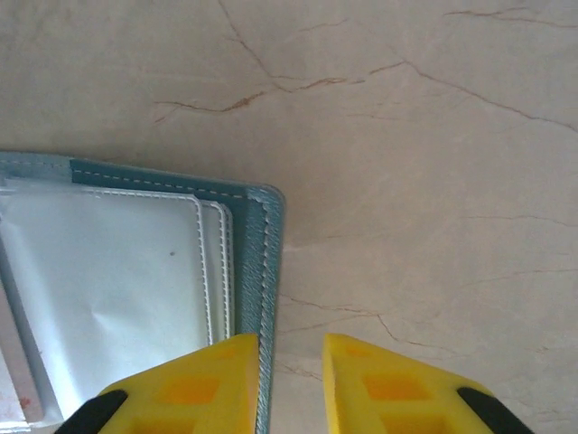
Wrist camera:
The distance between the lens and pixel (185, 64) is 3.6 in.
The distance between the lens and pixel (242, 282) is 4.2 in.
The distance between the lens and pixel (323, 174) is 4.2 in.
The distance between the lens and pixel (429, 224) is 4.7 in.
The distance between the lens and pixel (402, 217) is 4.6 in.
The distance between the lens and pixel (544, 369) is 6.0 in.
